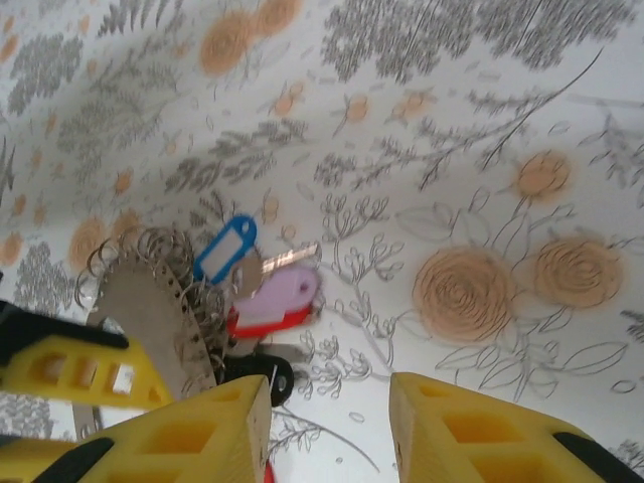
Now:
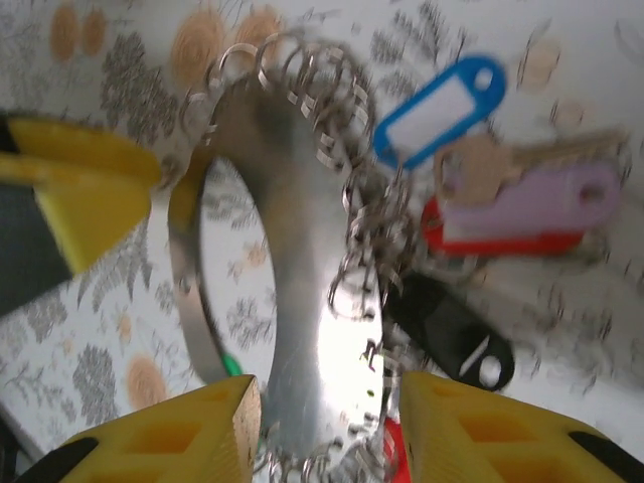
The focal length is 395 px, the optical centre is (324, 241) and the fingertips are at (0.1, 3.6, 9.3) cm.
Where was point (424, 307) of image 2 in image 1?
[241, 368]
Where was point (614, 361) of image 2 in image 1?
[345, 366]
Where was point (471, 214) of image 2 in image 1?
[249, 305]
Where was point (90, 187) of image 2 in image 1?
out of view
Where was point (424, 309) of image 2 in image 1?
[241, 369]
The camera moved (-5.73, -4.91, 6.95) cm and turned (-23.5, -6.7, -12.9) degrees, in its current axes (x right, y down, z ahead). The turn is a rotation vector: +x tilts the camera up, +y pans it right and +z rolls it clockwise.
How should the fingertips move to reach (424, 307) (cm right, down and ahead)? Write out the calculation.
Match in image 1: (241, 368)
Lens distortion: small
Without the rotation = (241, 368) rotated by (23.5, 6.7, 12.9) degrees = (284, 187)
Disparity in x = 284 - 424 = -140 px
Pixels from centre = 284 - 324 = -40 px
Depth = (focal length × move right - pixels from centre × move ahead) / disparity = (395 × (-5.73) - (-40) × 6.95) / (-140) = (-2263.35 - (-278)) / (-140) = -1985.35 / (-140) = 14.2 cm
Right of the camera = (x - centre x) × depth / focal length = (424 - 324) × 14.2 / 395 = 3.6 cm
Down from the camera = (y - centre y) × depth / focal length = (307 - 241) × 14.2 / 395 = 2.4 cm
Offset = (right, down, depth) - fingertips = (3.6, 2.4, 14.2) - (0.1, 3.6, 9.3) = (3.5, -1.2, 4.9) cm
Would closing now pinch that exact spot? no
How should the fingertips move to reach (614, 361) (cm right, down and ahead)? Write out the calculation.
Match in image 1: (345, 366)
Lens distortion: small
Without the rotation = (345, 366) rotated by (23.5, 6.7, 12.9) degrees = (380, 208)
Disparity in x = 380 - 614 = -234 px
Pixels from centre = 380 - 324 = 56 px
Depth = (focal length × move right - pixels from centre × move ahead) / disparity = (395 × (-5.73) - 56 × 6.95) / (-234) = (-2263.35 - 389.2) / (-234) = -2652.55 / (-234) = 11.3 cm
Right of the camera = (x - centre x) × depth / focal length = (614 - 324) × 11.3 / 395 = 8.3 cm
Down from the camera = (y - centre y) × depth / focal length = (361 - 241) × 11.3 / 395 = 3.4 cm
Offset = (right, down, depth) - fingertips = (8.3, 3.4, 11.3) - (0.1, 3.6, 9.3) = (8.2, -0.2, 2.0) cm
Would closing now pinch that exact spot? no
